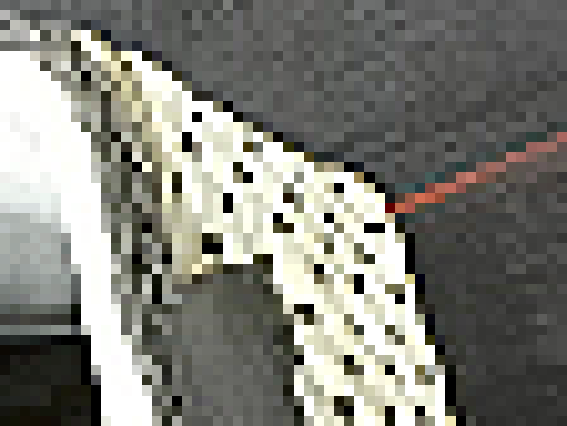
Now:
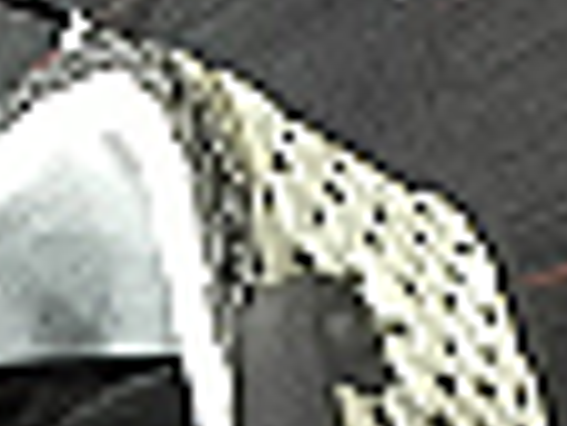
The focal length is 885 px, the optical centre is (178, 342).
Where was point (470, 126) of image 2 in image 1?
[291, 37]
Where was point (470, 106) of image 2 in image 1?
[290, 12]
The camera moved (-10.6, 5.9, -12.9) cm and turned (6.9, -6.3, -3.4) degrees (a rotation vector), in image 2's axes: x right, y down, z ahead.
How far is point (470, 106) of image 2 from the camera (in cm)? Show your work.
Match in image 1: (290, 12)
Lens distortion: small
Corrected for the turn = (290, 12) rotated by (-6.9, 6.3, 3.4) degrees = (401, 133)
Disparity in x = 401 - 470 = -69 px
Pixels from centre = 401 - 178 = 223 px
Depth = (focal length * move right - pixels from centre * move ahead) / disparity = (885 * (-10.6) - 223 * (-12.9)) / (-69) = (-9381 - (-2876.7)) / (-69) = -6504.3 / (-69) = 94.3 cm
